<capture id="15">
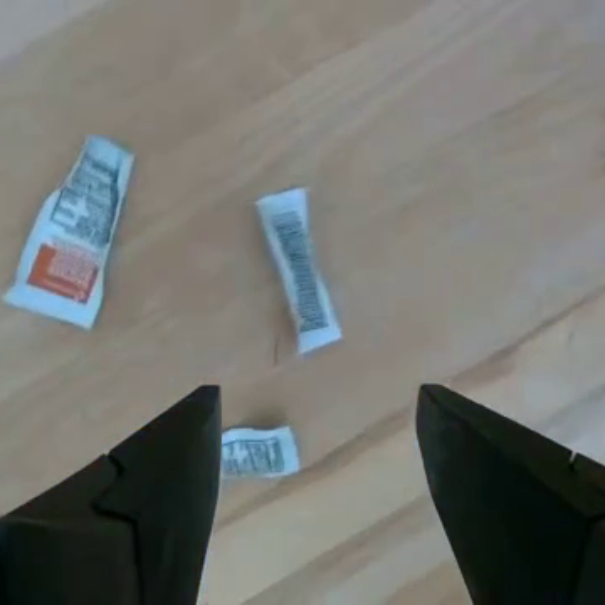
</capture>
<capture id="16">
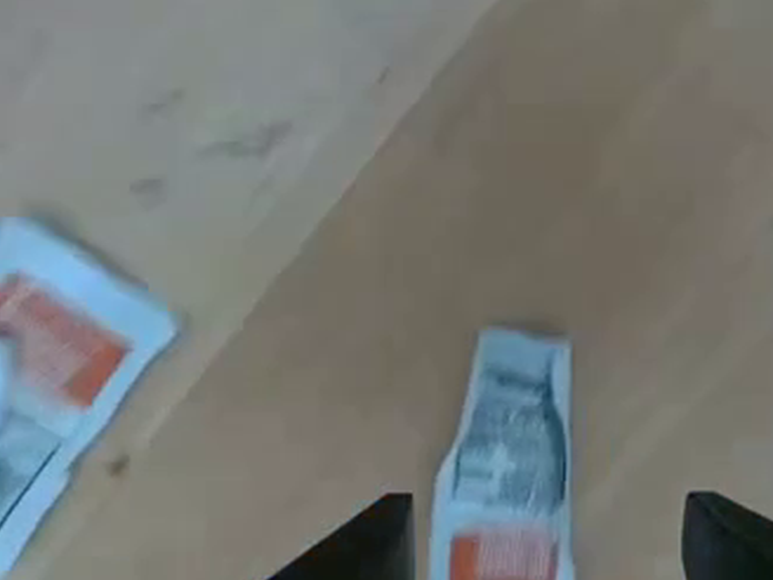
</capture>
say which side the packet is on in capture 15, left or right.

Left.

